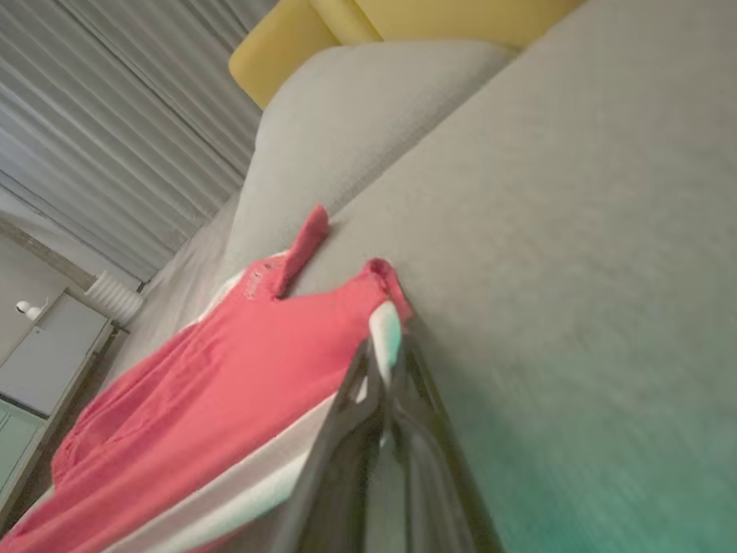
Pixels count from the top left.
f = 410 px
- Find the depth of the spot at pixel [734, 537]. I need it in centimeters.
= 7.9
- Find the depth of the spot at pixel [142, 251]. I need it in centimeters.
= 378.0
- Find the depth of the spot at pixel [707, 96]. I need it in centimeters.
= 16.5
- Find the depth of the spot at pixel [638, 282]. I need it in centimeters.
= 13.1
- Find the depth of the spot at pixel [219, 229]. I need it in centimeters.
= 308.1
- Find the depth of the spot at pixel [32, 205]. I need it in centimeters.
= 340.2
